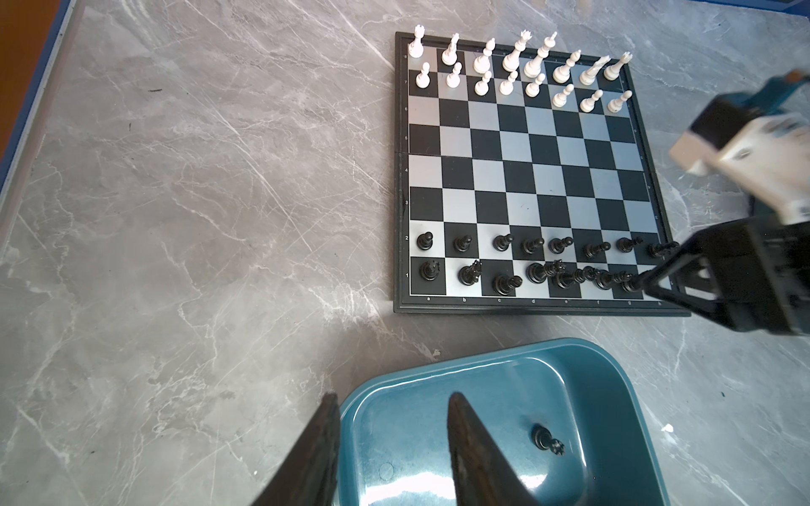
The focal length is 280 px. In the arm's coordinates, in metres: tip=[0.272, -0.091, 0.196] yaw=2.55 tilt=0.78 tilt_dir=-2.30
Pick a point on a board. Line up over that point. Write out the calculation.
Board: at (525, 175)
Going straight down, the gripper lands at: (367, 367)
Offset right in the picture ≈ 0.173 m
Offset up in the picture ≈ 0.187 m
Picture right, in the arm's axes = (cos(yaw), sin(yaw)) = (cos(2.55), sin(2.55)) = (-0.830, 0.558)
Picture up, in the arm's axes = (-sin(yaw), cos(yaw)) = (-0.558, -0.830)
Move = offset right * picture right + offset up * picture up = 0.173 * (-0.830, 0.558) + 0.187 * (-0.558, -0.830) = (-0.248, -0.059) m
Target = tip + move = (0.272, -0.091) + (-0.248, -0.059) = (0.024, -0.150) m
Distance to move = sqrt((-0.248)^2 + (-0.059)^2) = 0.255 m
Lined up before moving (within 0.02 m)? 0.255 >= 0.02, so no
